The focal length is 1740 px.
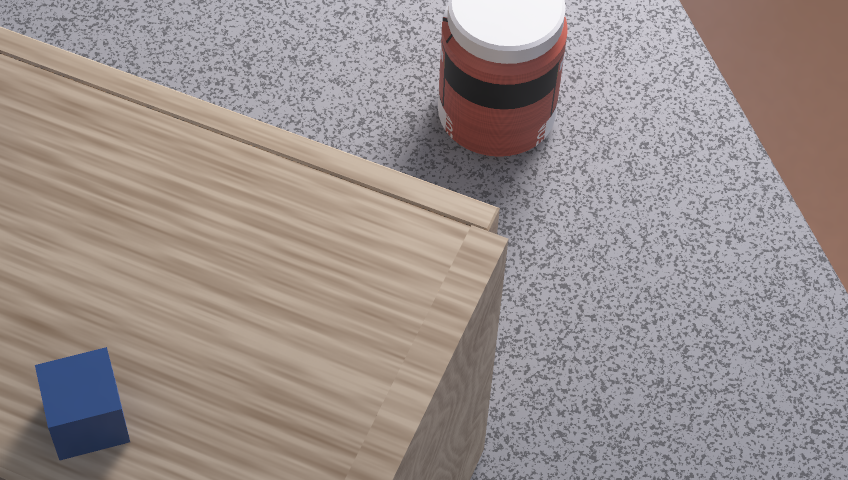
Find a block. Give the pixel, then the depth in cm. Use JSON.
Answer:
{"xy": [82, 403], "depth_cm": 68.8}

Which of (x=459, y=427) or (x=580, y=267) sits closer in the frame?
(x=459, y=427)

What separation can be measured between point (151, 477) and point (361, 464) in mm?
85

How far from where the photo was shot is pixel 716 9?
6.863 feet

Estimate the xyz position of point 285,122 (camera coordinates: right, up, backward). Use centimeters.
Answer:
(-8.4, 7.2, -106.2)

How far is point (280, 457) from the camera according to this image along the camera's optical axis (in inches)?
27.94

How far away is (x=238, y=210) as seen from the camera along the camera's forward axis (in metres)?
0.775

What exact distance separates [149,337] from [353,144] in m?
0.338

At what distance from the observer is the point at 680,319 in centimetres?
99.2

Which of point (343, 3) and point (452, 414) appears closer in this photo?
point (452, 414)

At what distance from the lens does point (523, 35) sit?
0.970 meters

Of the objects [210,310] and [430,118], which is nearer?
[210,310]

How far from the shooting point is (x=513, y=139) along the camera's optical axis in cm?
103.1

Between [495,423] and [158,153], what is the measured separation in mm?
267

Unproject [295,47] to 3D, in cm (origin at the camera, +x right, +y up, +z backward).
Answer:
(-8.1, 12.1, -109.4)

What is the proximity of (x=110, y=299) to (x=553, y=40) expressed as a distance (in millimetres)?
338

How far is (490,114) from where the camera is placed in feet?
3.315

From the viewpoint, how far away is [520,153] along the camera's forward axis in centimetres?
105.3
